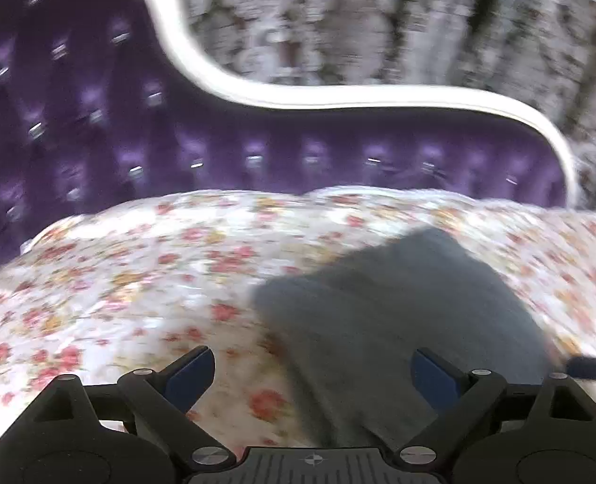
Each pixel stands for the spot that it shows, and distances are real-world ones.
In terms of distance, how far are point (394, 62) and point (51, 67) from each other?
535mm

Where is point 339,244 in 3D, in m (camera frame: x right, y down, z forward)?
(0.048, 0.003, 0.401)

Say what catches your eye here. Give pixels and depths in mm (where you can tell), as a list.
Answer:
- cloth (393, 325)
- bare cover (129, 287): 312 mm

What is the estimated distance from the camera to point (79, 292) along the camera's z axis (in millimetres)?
301

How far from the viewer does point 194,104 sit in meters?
0.499

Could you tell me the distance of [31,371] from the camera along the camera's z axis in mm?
208

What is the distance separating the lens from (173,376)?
0.103 meters

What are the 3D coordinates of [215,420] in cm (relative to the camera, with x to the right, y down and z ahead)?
(-5.4, 11.2, 20.0)

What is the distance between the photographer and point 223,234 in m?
0.407

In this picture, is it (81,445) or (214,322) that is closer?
(81,445)

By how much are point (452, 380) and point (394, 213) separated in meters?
0.390

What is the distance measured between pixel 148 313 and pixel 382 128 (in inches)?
17.21

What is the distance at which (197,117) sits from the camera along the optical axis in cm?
50.3

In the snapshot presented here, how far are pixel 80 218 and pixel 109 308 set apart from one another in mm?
236

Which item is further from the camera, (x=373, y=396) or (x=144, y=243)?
(x=144, y=243)

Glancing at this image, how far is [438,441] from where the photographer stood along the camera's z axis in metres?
0.061

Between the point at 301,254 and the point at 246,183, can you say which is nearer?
the point at 301,254

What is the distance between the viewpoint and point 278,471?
0.054 metres
